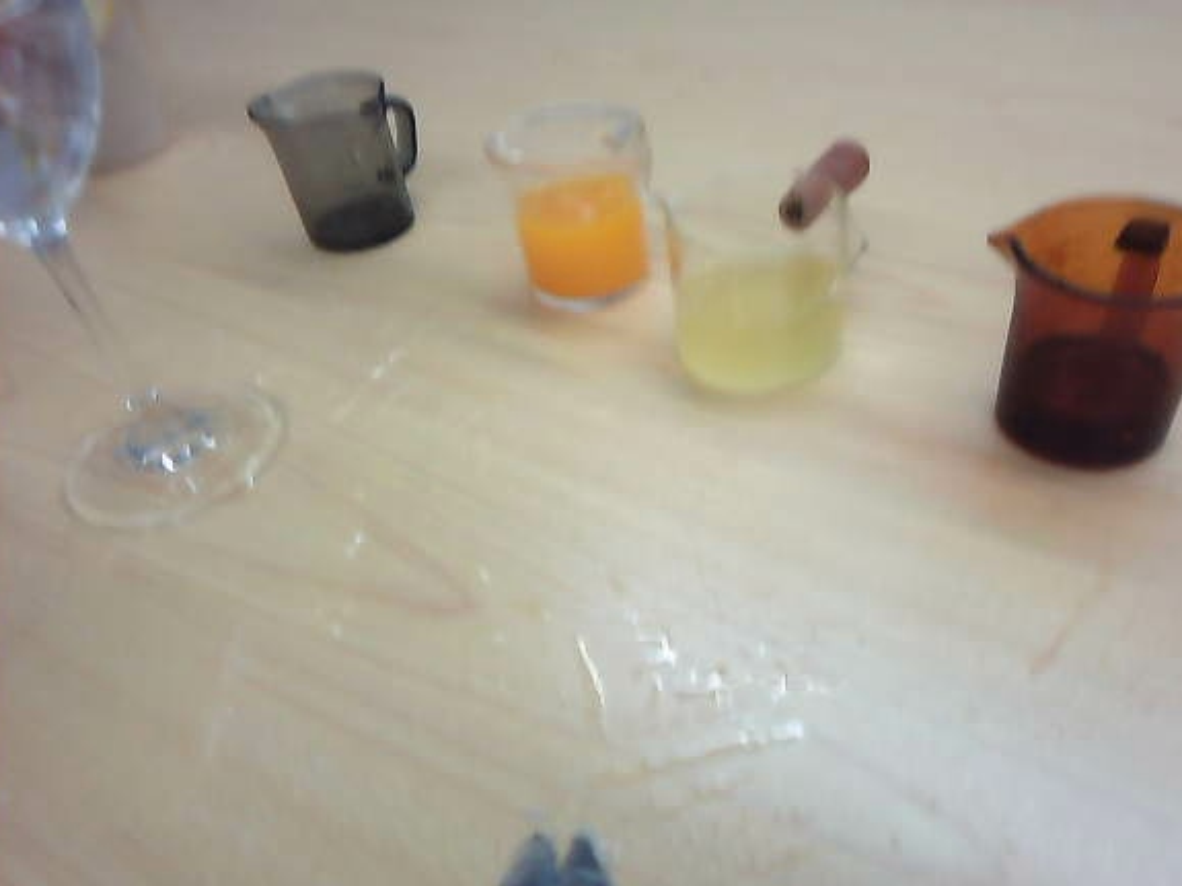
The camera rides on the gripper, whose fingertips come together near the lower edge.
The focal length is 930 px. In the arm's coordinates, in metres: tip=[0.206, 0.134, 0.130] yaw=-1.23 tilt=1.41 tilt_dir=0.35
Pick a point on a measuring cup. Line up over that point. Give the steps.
Measuring cup: pixel (344, 157)
Going straight down, the gripper lands: below the image
Gap right in the image ~ -0.134 m
Gap up in the image ~ 0.344 m
Image right, in the arm's axes = (cos(yaw), sin(yaw)) = (cos(-1.23), sin(-1.23)) = (0.334, -0.942)
Image up, in the arm's axes = (-sin(yaw), cos(yaw)) = (0.942, 0.334)
Move = gap right * image right + gap up * image up = -0.134 * (0.334, -0.942) + 0.344 * (0.942, 0.334) = (0.279, 0.241) m
Target = tip + move = (0.206, 0.134) + (0.279, 0.241) = (0.485, 0.375) m
Length of the move = sqrt(0.279**2 + 0.241**2) = 0.369 m
Lined up before moving (within 0.02 m)? 0.369 >= 0.02, so no
